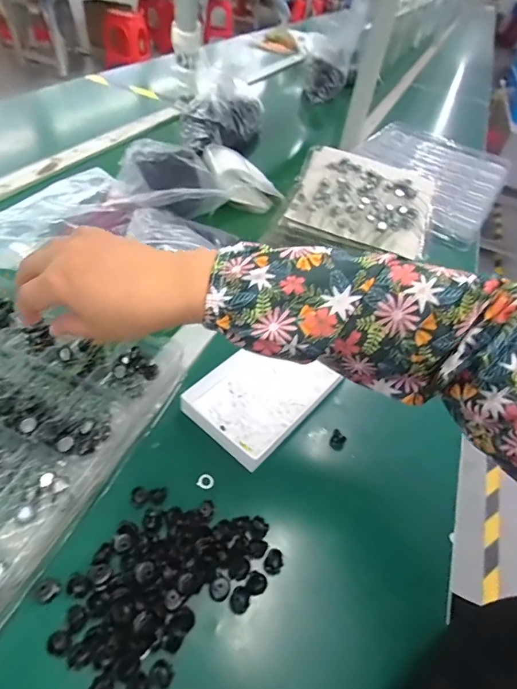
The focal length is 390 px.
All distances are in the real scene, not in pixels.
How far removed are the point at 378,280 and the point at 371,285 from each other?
0.01m

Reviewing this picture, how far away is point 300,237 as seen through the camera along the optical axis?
568 millimetres

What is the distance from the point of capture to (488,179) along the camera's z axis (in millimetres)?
904

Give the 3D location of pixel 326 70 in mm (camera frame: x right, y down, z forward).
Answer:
(209, -844, 1209)

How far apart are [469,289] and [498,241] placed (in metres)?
2.40

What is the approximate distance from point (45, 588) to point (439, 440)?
1.207ft

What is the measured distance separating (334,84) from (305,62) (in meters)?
0.12

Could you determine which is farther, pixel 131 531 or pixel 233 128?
pixel 233 128

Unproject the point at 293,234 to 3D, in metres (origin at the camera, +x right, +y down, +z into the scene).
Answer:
(0.050, -0.159, 0.567)

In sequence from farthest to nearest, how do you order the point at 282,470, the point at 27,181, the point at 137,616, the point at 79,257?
1. the point at 27,181
2. the point at 282,470
3. the point at 137,616
4. the point at 79,257

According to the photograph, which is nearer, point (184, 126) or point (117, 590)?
point (117, 590)

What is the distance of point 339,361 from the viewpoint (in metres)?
0.28

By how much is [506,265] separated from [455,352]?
95.90 inches

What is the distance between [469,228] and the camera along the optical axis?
2.299ft

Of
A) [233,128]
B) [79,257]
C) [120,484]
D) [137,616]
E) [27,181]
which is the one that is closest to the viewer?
[79,257]

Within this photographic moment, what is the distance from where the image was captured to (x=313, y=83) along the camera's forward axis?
1233 millimetres

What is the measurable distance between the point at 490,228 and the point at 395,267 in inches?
89.13

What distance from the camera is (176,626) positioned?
0.27 m

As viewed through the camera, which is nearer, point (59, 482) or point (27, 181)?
point (59, 482)

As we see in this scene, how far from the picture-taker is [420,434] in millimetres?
408

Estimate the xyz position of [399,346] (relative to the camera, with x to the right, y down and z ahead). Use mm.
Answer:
(91, 1, 253)

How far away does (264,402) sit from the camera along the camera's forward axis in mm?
418

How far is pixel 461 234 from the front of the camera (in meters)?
0.70
